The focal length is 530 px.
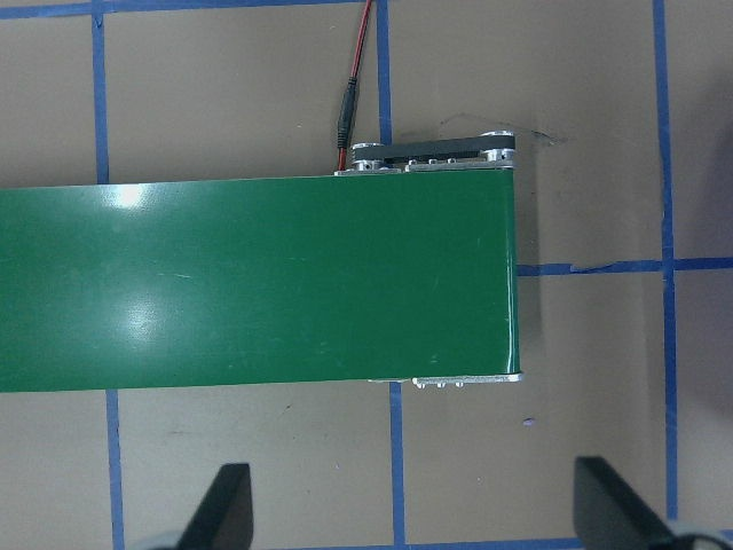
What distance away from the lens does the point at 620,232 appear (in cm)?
45.1

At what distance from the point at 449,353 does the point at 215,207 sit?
199 millimetres

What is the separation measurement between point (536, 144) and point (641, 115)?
0.09 m

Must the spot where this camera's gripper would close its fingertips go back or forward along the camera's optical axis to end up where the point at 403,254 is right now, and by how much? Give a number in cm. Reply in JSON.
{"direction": "forward", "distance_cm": 22.3}

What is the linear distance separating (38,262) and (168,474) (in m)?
0.21

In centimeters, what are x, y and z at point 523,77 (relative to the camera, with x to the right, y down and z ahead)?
(12.7, -16.4, 44.7)

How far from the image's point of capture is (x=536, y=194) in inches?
17.71

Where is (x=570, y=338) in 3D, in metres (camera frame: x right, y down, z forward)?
(0.169, 0.057, 0.454)

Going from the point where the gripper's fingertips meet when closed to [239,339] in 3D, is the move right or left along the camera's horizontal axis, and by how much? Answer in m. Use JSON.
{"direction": "left", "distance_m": 0.107}

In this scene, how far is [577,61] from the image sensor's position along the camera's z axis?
1.465ft

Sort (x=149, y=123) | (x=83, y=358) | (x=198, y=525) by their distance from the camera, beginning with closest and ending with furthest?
1. (x=198, y=525)
2. (x=83, y=358)
3. (x=149, y=123)

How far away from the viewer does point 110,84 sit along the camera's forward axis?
44.5 cm

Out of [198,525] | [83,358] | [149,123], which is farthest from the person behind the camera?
[149,123]

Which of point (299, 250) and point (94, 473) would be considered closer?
point (299, 250)

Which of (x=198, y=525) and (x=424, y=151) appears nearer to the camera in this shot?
(x=198, y=525)

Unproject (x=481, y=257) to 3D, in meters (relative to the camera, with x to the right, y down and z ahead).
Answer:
(0.078, -0.010, 0.383)

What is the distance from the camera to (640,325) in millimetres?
454

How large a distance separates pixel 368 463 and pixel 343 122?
11.44 inches

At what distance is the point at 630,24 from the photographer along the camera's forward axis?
0.45 meters

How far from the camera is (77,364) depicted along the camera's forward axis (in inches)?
15.02

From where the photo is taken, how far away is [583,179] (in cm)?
45.0

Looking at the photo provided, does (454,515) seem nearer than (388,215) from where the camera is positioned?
No

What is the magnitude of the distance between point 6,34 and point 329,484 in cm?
47.0

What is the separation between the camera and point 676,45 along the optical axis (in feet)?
1.47

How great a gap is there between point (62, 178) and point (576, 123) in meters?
0.44

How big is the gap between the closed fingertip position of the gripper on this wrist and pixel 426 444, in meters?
0.31

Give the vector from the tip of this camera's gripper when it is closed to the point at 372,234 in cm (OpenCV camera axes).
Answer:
(-1.1, -8.7, 22.3)
